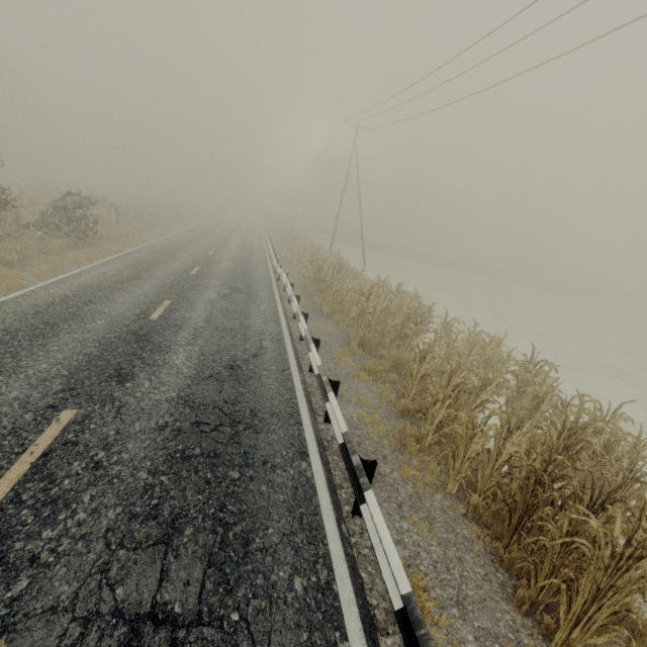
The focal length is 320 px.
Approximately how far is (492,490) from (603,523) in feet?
4.39

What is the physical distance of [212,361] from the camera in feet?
23.4

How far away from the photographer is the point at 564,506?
3.69 m

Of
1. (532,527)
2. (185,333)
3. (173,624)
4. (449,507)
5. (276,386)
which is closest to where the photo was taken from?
(173,624)

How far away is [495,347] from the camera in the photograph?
1057 cm

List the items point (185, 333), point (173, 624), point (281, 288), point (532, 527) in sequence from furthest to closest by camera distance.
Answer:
point (281, 288) → point (185, 333) → point (532, 527) → point (173, 624)

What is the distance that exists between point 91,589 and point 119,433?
211 centimetres

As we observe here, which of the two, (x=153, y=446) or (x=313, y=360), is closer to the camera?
(x=153, y=446)

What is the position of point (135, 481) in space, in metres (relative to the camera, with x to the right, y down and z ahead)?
(-2.27, 1.91, 3.91)

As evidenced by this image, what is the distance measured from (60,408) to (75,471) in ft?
4.61

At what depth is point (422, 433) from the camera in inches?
239

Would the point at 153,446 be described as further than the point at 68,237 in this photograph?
No

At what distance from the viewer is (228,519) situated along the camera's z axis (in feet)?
12.3

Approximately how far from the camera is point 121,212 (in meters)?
26.1

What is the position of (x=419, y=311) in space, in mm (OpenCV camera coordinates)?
(3885, -473, 13156)

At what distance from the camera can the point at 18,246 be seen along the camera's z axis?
1225 centimetres

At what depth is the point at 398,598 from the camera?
2744 millimetres

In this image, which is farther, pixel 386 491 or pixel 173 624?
pixel 386 491

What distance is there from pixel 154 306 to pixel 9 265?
249 inches
